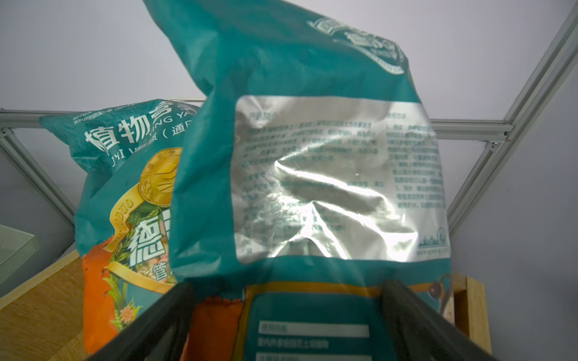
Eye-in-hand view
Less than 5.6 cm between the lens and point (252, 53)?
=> no
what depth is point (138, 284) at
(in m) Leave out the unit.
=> 0.143
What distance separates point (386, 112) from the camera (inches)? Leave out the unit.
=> 3.7
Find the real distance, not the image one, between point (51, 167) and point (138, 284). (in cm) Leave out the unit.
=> 76.0
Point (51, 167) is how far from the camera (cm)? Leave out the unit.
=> 60.4
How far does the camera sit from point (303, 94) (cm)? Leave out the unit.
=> 8.4
